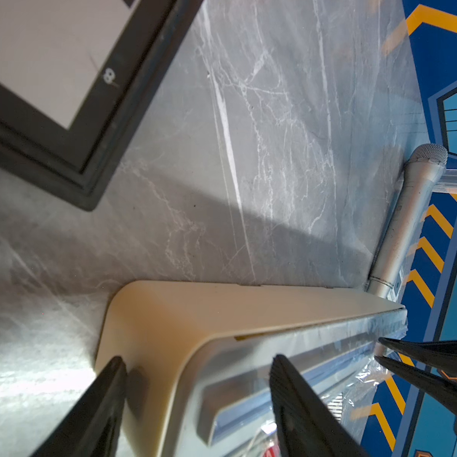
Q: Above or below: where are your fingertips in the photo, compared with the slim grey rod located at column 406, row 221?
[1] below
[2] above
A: [1]
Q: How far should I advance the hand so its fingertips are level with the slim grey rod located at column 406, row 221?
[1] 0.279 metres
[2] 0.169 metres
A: [1]
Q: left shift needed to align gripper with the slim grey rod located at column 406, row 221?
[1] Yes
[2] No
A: [2]
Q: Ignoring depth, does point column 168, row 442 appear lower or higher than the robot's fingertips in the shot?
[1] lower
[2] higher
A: [1]
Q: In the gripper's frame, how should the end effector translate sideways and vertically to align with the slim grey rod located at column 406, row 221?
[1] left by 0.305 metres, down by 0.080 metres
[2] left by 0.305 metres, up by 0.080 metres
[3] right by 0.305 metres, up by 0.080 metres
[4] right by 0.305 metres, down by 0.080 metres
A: [4]
